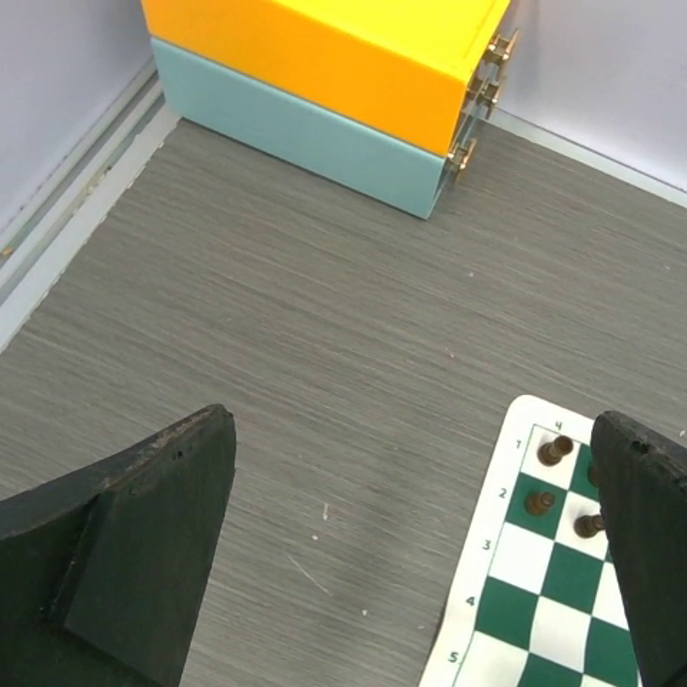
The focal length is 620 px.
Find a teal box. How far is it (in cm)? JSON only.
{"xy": [231, 103], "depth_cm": 46.5}
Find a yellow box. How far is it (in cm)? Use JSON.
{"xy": [378, 57], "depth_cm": 38.3}
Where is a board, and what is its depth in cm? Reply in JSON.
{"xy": [534, 626], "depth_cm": 39.7}
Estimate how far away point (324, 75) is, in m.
0.410
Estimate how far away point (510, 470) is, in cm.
43.4
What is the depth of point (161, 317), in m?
0.438
